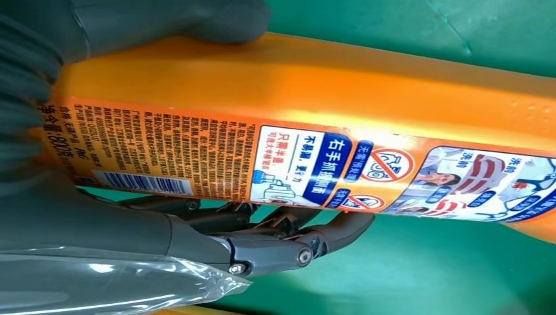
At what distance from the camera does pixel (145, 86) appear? The depth is 85 millimetres.
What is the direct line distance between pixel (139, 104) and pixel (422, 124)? Straight line: 85 millimetres.
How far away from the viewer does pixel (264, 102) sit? The depth is 86 millimetres.
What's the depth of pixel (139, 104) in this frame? Estimated at 85 millimetres.
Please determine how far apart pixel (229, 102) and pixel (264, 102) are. Best guess: 10 millimetres.
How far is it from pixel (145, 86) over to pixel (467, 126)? My estimate is 98 millimetres.
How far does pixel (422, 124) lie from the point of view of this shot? About 90 millimetres from the camera.
